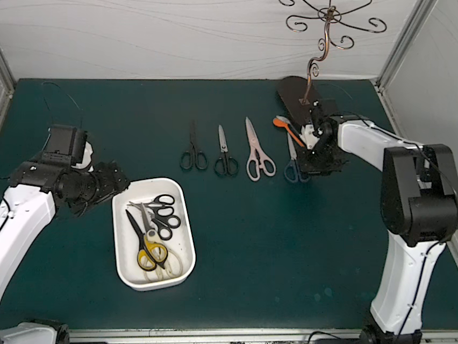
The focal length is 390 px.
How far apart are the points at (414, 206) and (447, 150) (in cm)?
10.1
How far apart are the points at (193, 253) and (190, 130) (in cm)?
39.2
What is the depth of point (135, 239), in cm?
90.8
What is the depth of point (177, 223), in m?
0.933
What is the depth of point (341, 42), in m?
0.868
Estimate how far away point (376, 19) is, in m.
0.914
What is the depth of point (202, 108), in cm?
118.5
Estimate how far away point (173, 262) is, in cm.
87.9
